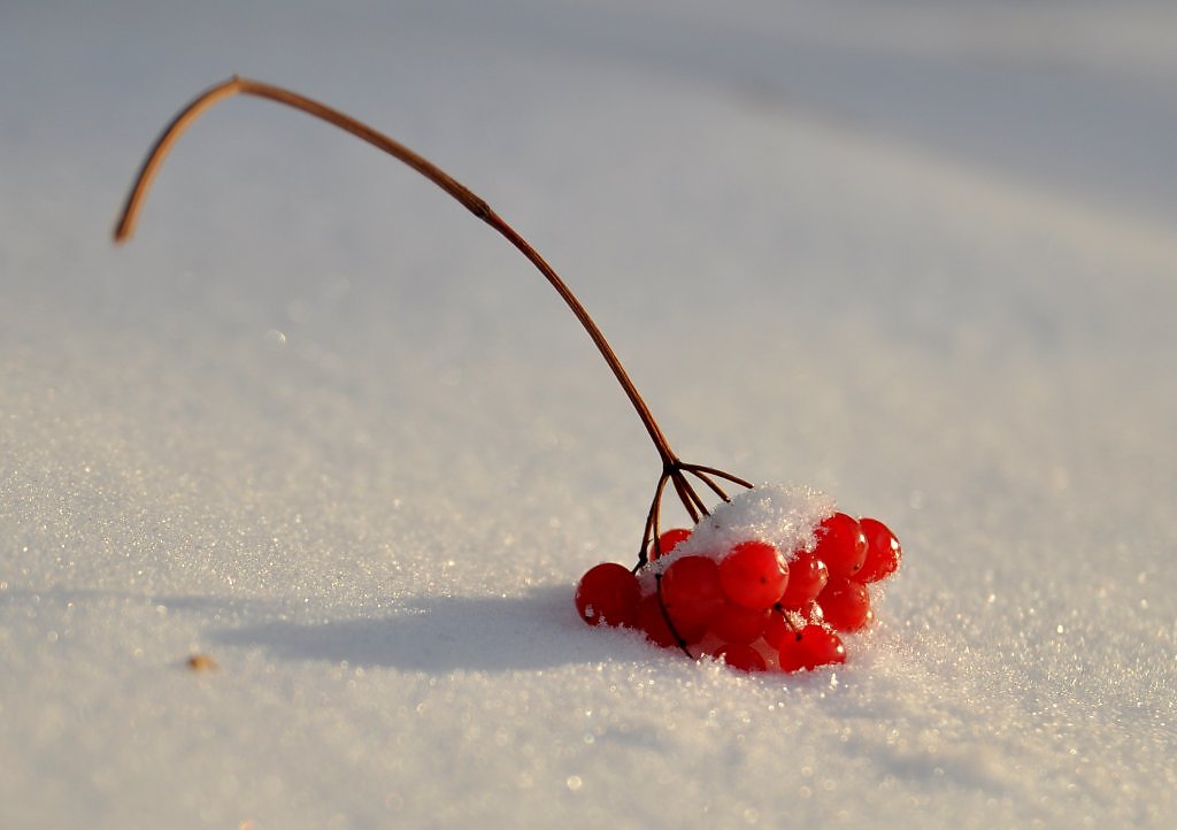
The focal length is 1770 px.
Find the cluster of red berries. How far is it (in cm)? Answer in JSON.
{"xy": [749, 596], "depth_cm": 22.6}
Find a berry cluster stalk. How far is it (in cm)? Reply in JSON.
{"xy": [482, 212], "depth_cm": 24.0}
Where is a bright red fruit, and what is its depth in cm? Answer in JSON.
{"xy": [753, 575], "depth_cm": 22.5}
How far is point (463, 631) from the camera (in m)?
0.227
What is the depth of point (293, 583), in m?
0.232
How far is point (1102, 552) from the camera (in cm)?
29.0
